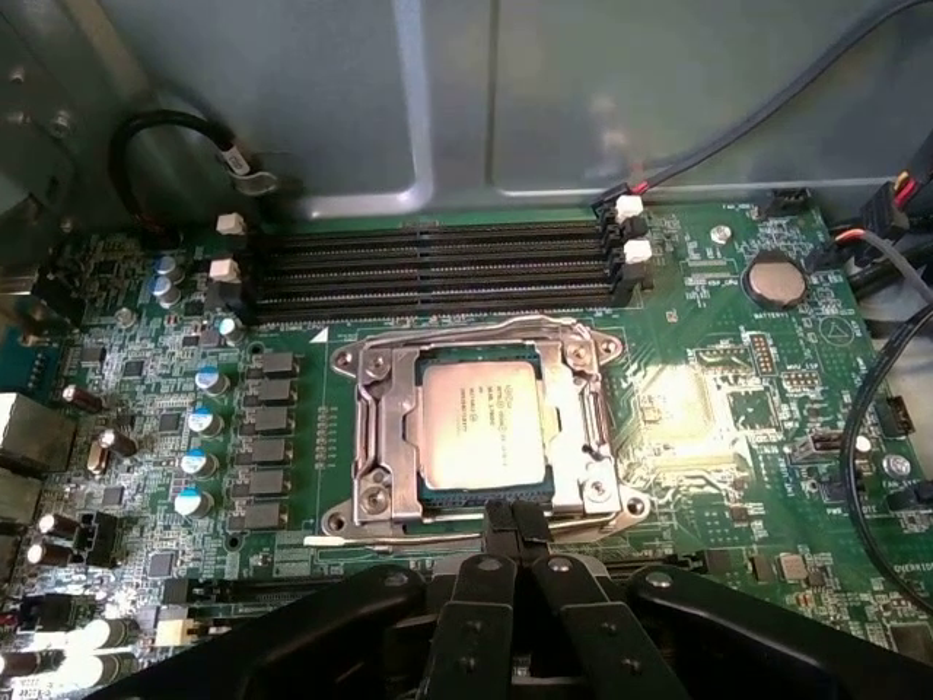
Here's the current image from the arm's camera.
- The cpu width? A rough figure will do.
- Roughly 0.04 m.
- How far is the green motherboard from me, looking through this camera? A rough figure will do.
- Roughly 0.19 m.
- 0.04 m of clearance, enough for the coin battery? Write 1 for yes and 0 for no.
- 1
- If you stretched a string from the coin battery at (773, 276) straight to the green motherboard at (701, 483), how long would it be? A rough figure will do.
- Roughly 0.09 m.
